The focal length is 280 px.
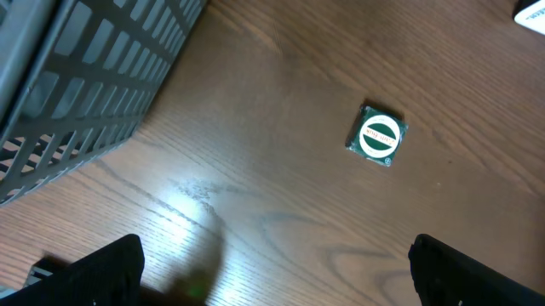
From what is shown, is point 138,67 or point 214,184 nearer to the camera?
point 138,67

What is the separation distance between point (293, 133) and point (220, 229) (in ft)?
0.551

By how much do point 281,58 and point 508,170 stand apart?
0.383 metres

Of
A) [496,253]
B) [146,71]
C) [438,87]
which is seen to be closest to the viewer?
[146,71]

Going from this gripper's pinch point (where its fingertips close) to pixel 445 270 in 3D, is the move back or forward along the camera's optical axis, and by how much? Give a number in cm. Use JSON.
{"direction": "back", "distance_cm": 1.8}

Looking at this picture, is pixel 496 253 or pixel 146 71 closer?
pixel 146 71

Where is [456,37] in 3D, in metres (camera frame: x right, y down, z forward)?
(0.255, -0.163, 0.385)

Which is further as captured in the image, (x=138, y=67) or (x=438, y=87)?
(x=438, y=87)

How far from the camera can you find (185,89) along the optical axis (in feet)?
1.182

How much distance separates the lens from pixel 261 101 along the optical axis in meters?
0.371

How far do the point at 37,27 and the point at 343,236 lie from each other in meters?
0.396

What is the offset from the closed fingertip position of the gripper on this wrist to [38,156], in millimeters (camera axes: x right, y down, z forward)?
(-148, -32, 77)

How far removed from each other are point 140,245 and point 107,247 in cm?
1.7

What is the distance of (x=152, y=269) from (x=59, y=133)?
28.3cm

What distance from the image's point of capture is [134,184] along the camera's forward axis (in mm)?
369

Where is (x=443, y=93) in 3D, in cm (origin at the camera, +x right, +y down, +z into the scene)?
(24.2, -8.6, 39.3)

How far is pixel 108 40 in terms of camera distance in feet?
0.534

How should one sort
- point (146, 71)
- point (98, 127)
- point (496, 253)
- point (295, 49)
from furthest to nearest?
point (496, 253) > point (295, 49) > point (146, 71) > point (98, 127)

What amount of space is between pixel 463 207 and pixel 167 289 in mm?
456

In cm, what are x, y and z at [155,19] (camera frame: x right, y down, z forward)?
(-9.2, -10.4, 21.1)

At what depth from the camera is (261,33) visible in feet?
1.183

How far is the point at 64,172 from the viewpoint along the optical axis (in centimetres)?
21.2

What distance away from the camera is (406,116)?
1.285ft

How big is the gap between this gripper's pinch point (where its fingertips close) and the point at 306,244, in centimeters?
32.5

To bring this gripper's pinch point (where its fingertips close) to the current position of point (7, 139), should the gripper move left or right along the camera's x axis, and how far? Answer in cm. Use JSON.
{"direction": "left", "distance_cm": 12.1}

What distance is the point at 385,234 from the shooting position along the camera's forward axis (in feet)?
1.348

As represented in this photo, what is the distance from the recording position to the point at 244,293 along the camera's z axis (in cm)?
40.3
